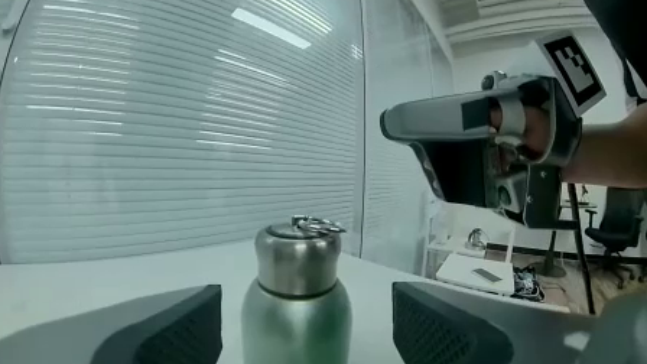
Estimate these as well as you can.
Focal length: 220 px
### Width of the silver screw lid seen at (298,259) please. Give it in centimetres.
Approximately 4.9 cm.

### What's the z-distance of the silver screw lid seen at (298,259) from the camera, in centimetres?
About 11.7 cm from the camera.

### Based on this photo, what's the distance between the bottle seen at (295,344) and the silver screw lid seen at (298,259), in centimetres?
Just about 5.4 cm.

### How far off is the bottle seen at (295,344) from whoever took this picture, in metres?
The bottle seen at (295,344) sits about 0.112 m away.

